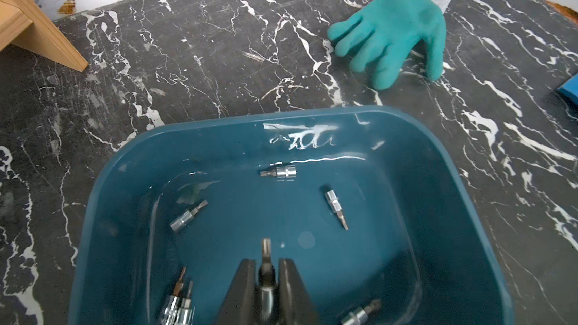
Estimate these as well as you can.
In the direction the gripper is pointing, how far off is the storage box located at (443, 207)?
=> 6.6 centimetres
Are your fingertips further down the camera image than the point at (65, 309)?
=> no
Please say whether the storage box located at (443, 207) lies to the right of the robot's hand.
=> yes
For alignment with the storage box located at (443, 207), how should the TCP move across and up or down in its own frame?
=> right 12.8 centimetres, down 2.8 centimetres
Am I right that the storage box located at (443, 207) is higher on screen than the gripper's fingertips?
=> yes
